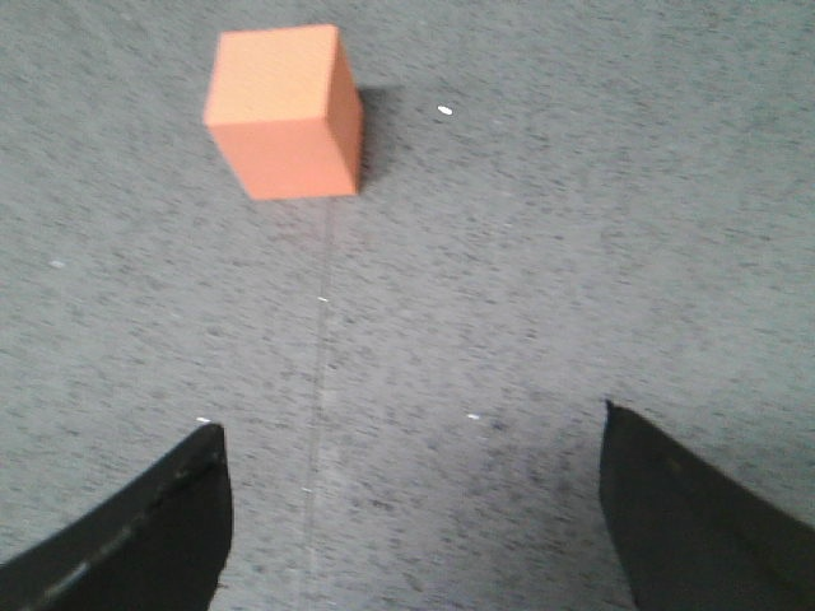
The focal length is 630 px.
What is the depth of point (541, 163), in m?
0.340
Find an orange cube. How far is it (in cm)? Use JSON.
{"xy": [284, 107], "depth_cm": 29.8}
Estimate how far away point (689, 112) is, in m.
0.343
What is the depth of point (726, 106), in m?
0.342
